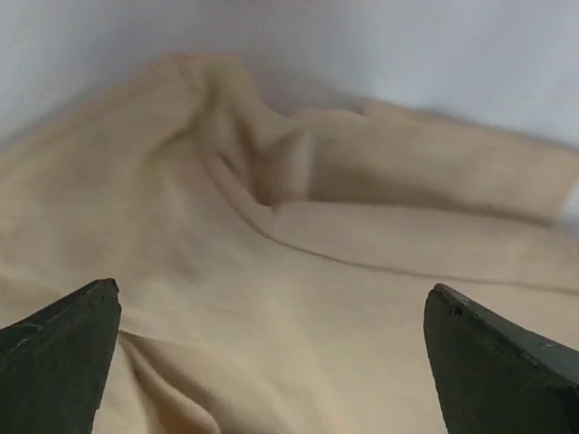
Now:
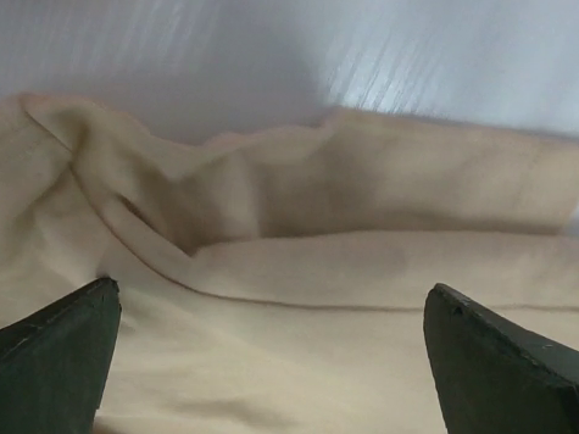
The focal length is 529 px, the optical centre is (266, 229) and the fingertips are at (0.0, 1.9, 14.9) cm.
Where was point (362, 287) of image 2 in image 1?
[390, 252]
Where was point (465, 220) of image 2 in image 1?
[470, 203]
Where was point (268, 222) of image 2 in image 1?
[323, 186]
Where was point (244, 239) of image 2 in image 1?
[305, 199]
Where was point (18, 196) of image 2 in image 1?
[154, 136]
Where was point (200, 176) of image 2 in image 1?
[282, 141]
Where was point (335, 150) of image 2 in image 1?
[379, 135]
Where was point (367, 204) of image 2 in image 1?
[394, 180]
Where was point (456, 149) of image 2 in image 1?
[467, 143]
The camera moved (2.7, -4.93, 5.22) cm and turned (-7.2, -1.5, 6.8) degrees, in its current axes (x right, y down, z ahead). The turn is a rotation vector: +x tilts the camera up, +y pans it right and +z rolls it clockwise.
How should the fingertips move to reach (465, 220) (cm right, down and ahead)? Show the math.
In image 1: (470, 203)
Lens distortion: small
Without the rotation = (470, 203) rotated by (7.2, 1.5, -6.8) degrees = (481, 109)
Shift in y = 109 - 220 = -111 px
Pixels from centre = 109 - 229 = -120 px
Depth = (focal length · move down - pixels from centre · move ahead) / shift = (529 · (-4.93) - (-120) · 5.22) / (-111) = (-2607.97 - (-626.4)) / (-111) = -1981.57 / (-111) = 17.9 cm
Right of the camera = (x - centre x) · depth / focal length = (465 - 266) · 17.9 / 529 = 6.7 cm
Down from the camera = (y - centre y) · depth / focal length = (220 - 229) · 17.9 / 529 = -0.3 cm
Offset = (right, down, depth) - fingertips = (6.7, -0.3, 17.9) - (0.0, 1.9, 14.9) = (6.7, -2.2, 3.0) cm
Between the fingers? no
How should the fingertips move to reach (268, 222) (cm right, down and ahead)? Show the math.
In image 1: (323, 186)
Lens distortion: small
Without the rotation = (323, 186) rotated by (7.2, 1.5, -6.8) degrees = (329, 110)
Shift in y = 110 - 222 = -112 px
Pixels from centre = 110 - 229 = -119 px
Depth = (focal length · move down - pixels from centre · move ahead) / shift = (529 · (-4.93) - (-119) · 5.22) / (-112) = (-2607.97 - (-621.18)) / (-112) = -1986.79 / (-112) = 17.7 cm
Right of the camera = (x - centre x) · depth / focal length = (268 - 266) · 17.7 / 529 = 0.1 cm
Down from the camera = (y - centre y) · depth / focal length = (222 - 229) · 17.7 / 529 = -0.2 cm
Offset = (right, down, depth) - fingertips = (0.1, -0.2, 17.7) - (0.0, 1.9, 14.9) = (0.1, -2.1, 2.8) cm
Between the fingers? no
